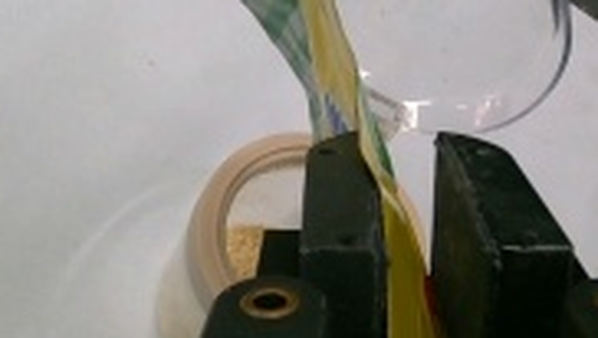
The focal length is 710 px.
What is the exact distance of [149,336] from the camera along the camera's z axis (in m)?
0.294

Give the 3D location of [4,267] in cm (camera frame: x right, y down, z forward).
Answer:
(-11.7, 4.0, 28.8)

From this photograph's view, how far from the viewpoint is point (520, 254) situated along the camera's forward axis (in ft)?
0.254

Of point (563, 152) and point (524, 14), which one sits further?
point (563, 152)

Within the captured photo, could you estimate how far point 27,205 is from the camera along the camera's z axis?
302 millimetres

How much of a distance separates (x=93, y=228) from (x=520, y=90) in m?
0.186

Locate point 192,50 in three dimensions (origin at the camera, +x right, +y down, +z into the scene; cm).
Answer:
(-5.3, -5.9, 35.8)

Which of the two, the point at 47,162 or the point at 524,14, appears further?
the point at 47,162

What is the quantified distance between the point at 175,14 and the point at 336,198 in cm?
29.1

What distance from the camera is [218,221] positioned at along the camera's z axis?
0.223 meters

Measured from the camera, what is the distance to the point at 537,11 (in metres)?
0.198

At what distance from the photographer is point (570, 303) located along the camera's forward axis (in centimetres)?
7.3

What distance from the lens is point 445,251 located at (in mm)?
100

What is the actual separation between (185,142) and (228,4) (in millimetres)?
86

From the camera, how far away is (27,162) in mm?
310

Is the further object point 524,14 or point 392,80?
point 392,80

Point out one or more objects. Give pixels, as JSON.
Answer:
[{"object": "clear round plastic lid", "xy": [448, 14]}, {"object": "small round tan cup", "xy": [251, 234]}]

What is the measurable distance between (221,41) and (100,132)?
8.1 cm
